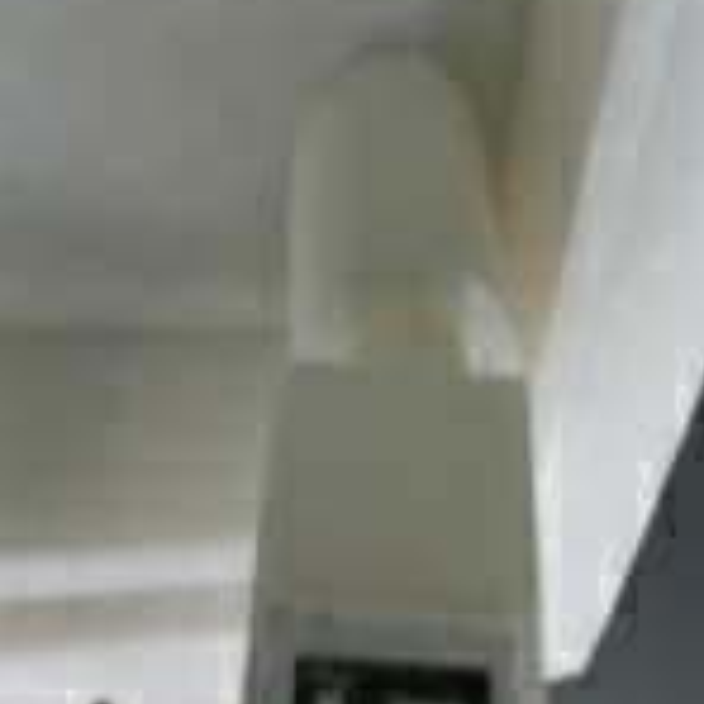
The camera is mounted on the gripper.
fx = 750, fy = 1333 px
[INFO] camera range to the spot at (535, 159): 0.11 metres
[INFO] camera range to the spot at (368, 235): 0.10 metres
[INFO] camera range to the spot at (102, 145): 0.12 metres
[INFO] camera range to the spot at (668, 2): 0.08 metres
[INFO] camera range to the spot at (178, 78): 0.11 metres
[INFO] camera range to the spot at (40, 335): 0.13 metres
